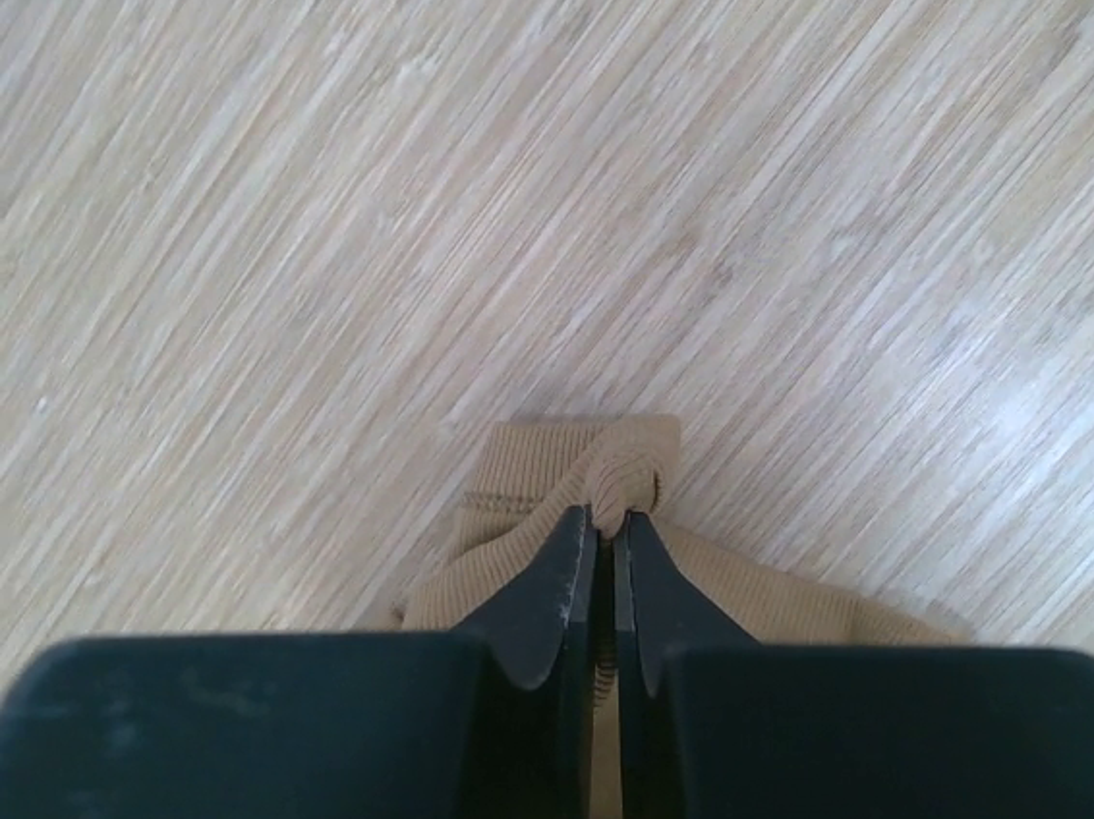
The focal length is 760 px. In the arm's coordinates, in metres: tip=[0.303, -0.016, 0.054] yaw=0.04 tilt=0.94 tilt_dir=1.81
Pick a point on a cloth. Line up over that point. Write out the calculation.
Cloth: at (544, 468)
Where the gripper would land: (654, 522)
Error right in the picture ≈ -0.026 m
Error up in the picture ≈ 0.013 m
Picture right, in the arm's axes = (cos(yaw), sin(yaw)) = (cos(0.04), sin(0.04)) = (0.999, 0.040)
Picture up, in the arm's axes = (-sin(yaw), cos(yaw)) = (-0.040, 0.999)
Move = error right × picture right + error up × picture up = -0.026 × (0.999, 0.040) + 0.013 × (-0.040, 0.999) = (-0.026, 0.012) m
Target = tip + move = (0.303, -0.016) + (-0.026, 0.012) = (0.277, -0.004) m
Distance to move = √((-0.026)² + 0.012²) = 0.029 m
Already lined up (within 0.02 m)? 0.029 ≥ 0.02, so no
